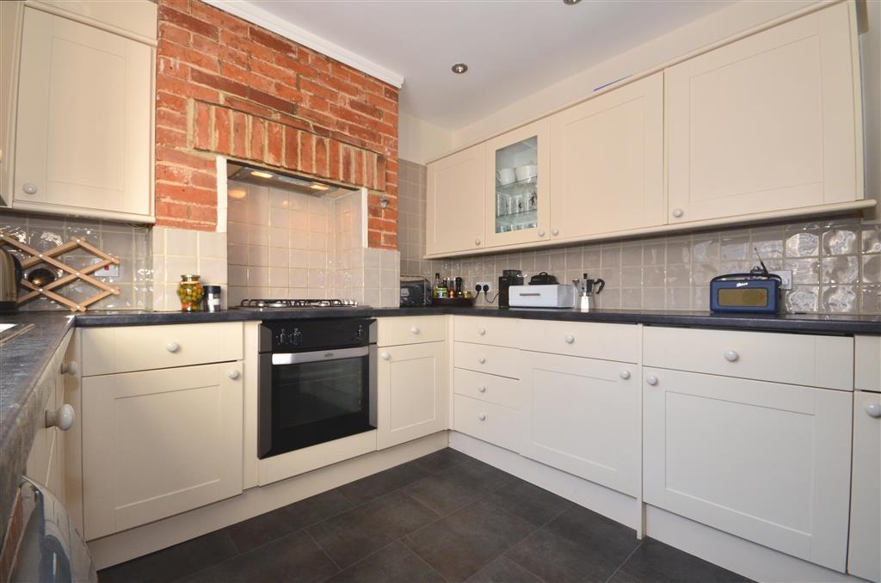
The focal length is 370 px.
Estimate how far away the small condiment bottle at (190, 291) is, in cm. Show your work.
Endpoints: (190, 274), (190, 311)
True size ≈ 15.3 cm
Apparent size = 311 - 274 = 37 px
Distance = focal length · true size / apparent size = 370 · 15.3 / 37 = 153.0 cm
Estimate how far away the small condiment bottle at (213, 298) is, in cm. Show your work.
Endpoints: (212, 284), (212, 312)
True size ≈ 11.8 cm
Apparent size = 312 - 284 = 28 px
Distance = focal length · true size / apparent size = 370 · 11.8 / 28 = 155.9 cm
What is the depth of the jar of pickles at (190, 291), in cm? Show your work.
Endpoints: (190, 274), (190, 311)
True size ≈ 15.3 cm
Apparent size = 311 - 274 = 37 px
Distance = focal length · true size / apparent size = 370 · 15.3 / 37 = 153.0 cm
